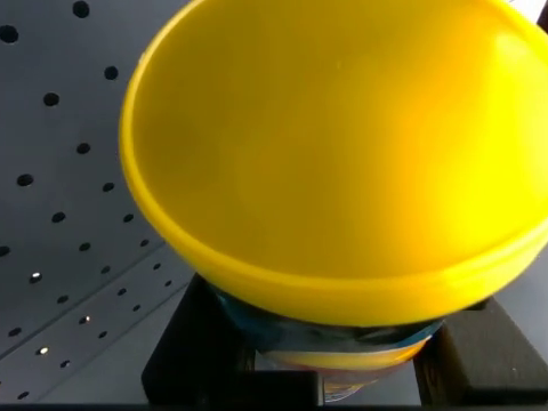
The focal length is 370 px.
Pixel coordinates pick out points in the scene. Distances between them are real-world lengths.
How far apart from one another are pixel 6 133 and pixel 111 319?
136 millimetres

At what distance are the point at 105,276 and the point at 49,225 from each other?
52mm

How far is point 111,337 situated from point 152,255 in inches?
2.49

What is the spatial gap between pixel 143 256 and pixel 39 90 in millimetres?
117

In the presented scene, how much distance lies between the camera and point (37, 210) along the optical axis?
0.188 meters

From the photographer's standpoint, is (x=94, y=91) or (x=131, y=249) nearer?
(x=94, y=91)

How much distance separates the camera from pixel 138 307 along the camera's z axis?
263 millimetres

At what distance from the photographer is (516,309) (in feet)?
0.754

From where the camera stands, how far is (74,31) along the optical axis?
6.47 inches

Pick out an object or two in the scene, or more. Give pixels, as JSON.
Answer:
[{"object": "yellow lid", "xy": [355, 148]}]

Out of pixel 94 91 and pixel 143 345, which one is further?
pixel 143 345

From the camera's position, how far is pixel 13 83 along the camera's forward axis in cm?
15.9

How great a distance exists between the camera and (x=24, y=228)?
0.188 meters

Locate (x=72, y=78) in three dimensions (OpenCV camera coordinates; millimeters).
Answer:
(-89, -57, 171)

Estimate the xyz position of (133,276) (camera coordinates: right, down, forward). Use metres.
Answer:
(-0.092, 0.047, 0.248)

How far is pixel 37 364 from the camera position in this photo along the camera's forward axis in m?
0.229

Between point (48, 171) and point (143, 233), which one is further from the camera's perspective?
point (143, 233)

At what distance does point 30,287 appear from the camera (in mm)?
205
